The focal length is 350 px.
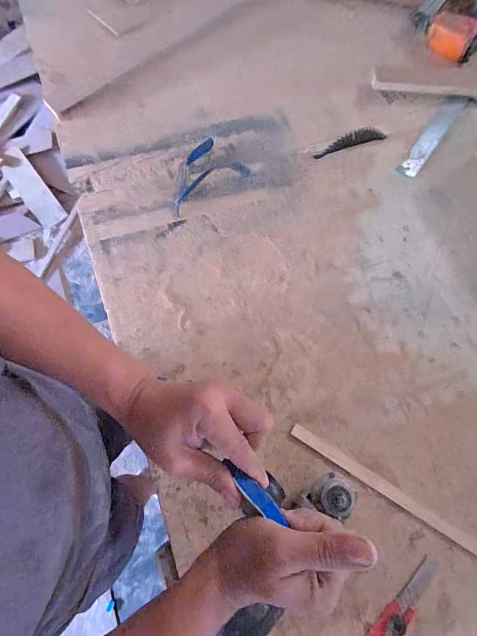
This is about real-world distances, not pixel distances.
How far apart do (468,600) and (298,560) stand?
15.88 inches

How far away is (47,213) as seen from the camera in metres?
1.661

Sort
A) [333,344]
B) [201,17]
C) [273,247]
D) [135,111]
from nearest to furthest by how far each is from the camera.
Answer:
[333,344]
[273,247]
[135,111]
[201,17]

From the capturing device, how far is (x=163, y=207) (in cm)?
69.0

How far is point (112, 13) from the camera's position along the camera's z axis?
35.53 inches

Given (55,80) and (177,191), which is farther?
(55,80)

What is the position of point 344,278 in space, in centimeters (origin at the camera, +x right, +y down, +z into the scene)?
(19.0, -7.1, 63.3)

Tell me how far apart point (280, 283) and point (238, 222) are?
15.1cm

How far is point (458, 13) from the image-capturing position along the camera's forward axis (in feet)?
2.592

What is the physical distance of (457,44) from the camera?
2.538 ft

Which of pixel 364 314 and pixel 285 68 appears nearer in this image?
pixel 364 314

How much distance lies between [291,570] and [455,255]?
0.606 metres

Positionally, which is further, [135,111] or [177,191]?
[135,111]

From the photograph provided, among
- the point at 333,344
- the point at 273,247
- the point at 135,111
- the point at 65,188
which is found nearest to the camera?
the point at 333,344

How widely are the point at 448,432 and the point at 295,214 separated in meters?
0.458

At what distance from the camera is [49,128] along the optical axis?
1731 millimetres

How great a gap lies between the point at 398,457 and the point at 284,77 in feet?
2.905

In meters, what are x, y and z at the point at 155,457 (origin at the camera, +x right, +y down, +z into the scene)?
(-0.070, 0.118, 0.290)

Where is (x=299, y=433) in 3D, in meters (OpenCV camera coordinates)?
(0.092, 0.176, 0.523)

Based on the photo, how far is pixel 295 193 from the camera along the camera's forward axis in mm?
700

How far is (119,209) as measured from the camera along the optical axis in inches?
27.41

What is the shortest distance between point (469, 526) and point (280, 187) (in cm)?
64.5

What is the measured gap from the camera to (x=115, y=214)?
2.272 feet
